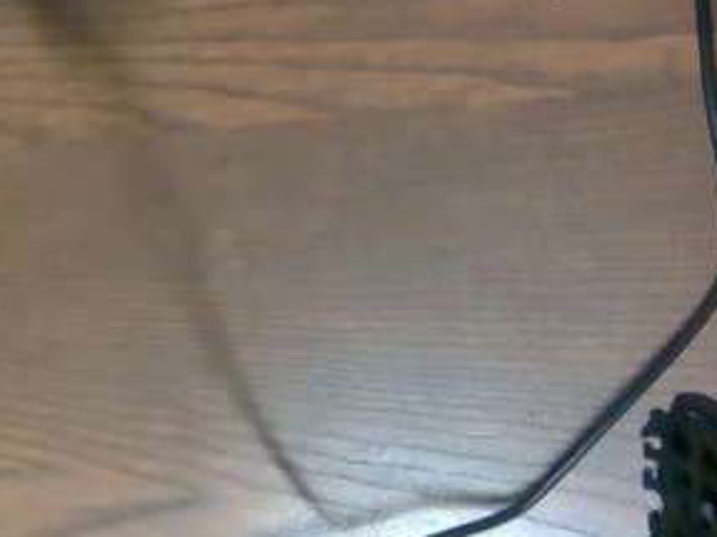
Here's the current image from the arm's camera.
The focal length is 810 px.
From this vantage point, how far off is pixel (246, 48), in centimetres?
39.3cm
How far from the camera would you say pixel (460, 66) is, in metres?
0.362m
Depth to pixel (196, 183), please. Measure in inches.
15.8in
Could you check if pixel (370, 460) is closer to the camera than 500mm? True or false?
true
